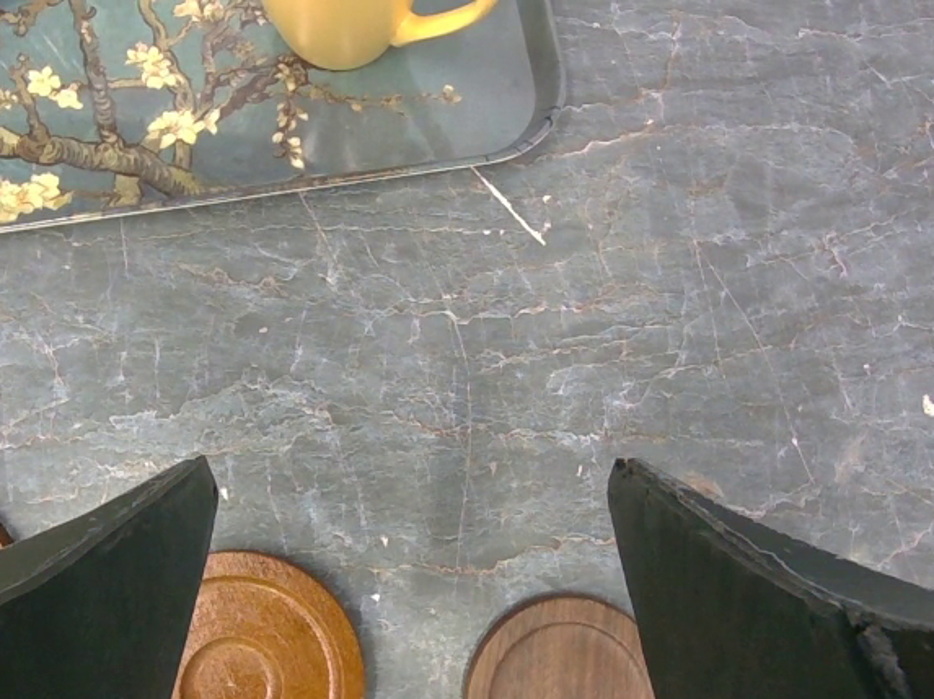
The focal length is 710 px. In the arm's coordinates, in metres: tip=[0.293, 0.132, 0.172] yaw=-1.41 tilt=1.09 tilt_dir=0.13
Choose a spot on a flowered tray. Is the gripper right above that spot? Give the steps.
Flowered tray: pixel (10, 114)
Going straight down, the gripper lands at: (391, 506)
Error right in the picture ~ -0.179 m
Error up in the picture ~ 0.177 m
Picture right, in the arm's axes = (cos(yaw), sin(yaw)) = (cos(-1.41), sin(-1.41)) = (0.160, -0.987)
Picture up, in the arm's axes = (-sin(yaw), cos(yaw)) = (0.987, 0.160)
Move = error right * picture right + error up * picture up = -0.179 * (0.160, -0.987) + 0.177 * (0.987, 0.160) = (0.146, 0.205) m
Goal = tip + move = (0.293, 0.132) + (0.146, 0.205) = (0.439, 0.337) m
Length of the move = sqrt(0.146**2 + 0.205**2) = 0.252 m
Lined up (within 0.02 m)? 0.252 >= 0.02, so no
